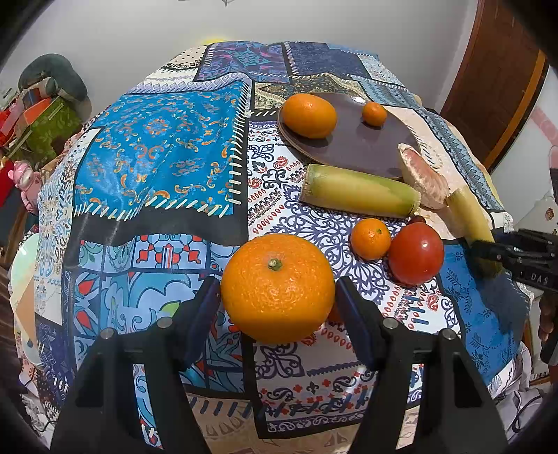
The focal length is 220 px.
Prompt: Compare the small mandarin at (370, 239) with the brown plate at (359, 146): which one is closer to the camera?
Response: Pretty sure it's the small mandarin.

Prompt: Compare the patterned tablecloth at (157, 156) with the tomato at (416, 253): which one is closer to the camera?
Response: Pretty sure it's the tomato.

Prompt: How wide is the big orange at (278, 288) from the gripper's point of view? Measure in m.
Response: Close to 0.059 metres.

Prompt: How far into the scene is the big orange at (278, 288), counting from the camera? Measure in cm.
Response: About 9.6 centimetres from the camera.

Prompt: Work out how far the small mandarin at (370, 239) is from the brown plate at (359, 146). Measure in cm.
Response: The distance is about 14.5 centimetres.

